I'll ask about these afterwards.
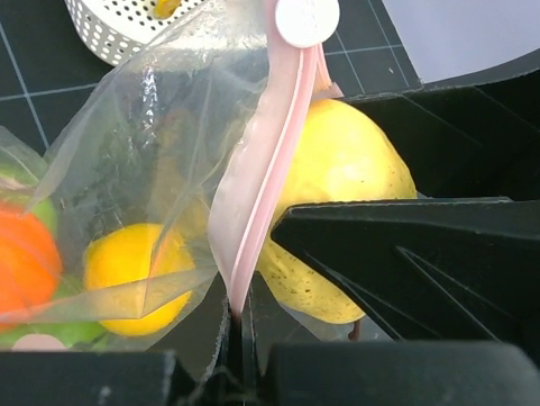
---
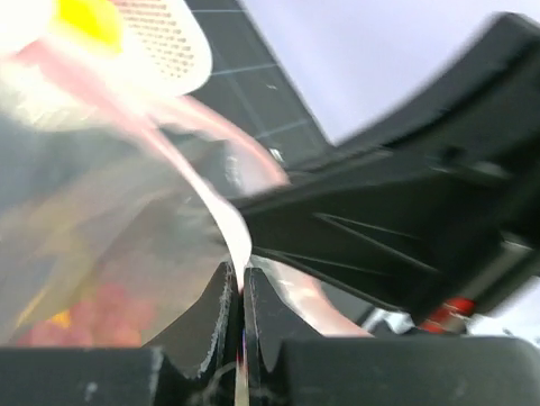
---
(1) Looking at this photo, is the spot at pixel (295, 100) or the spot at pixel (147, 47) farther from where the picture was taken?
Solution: The spot at pixel (295, 100)
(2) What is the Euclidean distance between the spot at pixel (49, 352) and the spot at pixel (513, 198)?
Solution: 14.1cm
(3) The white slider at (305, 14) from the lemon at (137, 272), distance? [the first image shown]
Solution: 19.1cm
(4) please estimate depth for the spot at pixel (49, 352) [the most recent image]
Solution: 3.3cm
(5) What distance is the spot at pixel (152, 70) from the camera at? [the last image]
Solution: 53.5cm
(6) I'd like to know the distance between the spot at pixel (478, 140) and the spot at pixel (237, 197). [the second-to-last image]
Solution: 11.6cm
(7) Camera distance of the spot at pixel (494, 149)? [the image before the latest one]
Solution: 18.4cm
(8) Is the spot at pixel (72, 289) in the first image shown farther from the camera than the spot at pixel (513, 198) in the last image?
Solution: Yes
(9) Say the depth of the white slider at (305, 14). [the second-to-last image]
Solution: 11.6cm
